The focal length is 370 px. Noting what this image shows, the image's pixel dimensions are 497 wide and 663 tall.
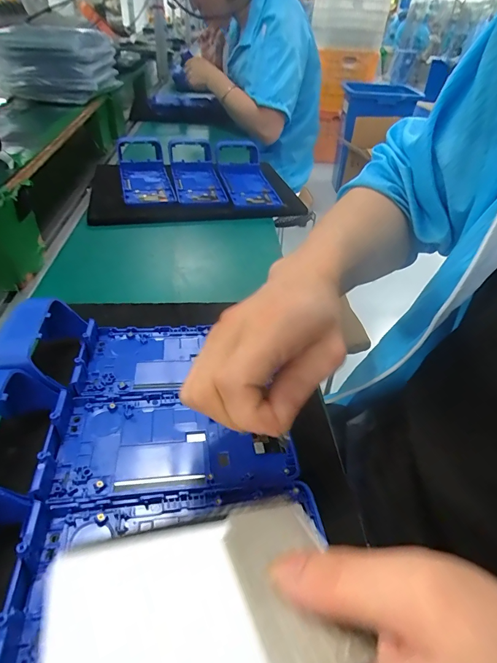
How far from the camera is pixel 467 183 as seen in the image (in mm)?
284

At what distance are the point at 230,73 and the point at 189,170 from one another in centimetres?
51.6

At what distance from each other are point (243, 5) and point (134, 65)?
36.3 centimetres

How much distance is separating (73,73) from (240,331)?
28.26 inches

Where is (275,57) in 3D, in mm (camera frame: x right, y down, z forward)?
(64, -657, 883)

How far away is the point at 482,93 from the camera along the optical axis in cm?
25.5

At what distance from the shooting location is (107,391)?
0.289 metres

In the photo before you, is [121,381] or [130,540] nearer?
[130,540]

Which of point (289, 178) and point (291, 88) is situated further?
point (289, 178)

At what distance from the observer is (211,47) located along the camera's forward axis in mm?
1034

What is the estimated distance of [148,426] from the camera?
10.70 inches

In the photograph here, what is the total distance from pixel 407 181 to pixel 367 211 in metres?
0.044

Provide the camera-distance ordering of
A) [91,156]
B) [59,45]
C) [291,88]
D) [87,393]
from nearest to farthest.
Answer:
[87,393] < [59,45] < [91,156] < [291,88]

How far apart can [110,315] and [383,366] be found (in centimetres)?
28.1

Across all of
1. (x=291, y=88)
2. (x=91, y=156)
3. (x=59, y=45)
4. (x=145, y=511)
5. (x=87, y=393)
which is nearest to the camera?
(x=145, y=511)

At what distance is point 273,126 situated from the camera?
3.223ft

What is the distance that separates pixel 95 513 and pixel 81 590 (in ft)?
0.237

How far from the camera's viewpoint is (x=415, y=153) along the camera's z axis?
12.07 inches

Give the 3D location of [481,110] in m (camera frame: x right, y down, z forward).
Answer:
(0.163, -0.154, 0.260)

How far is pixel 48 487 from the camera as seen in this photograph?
0.752 ft

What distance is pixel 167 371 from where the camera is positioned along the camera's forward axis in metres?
0.313

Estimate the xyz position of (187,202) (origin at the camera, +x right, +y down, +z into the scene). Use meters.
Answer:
(-0.099, -0.208, 0.593)

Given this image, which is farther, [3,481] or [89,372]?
[89,372]
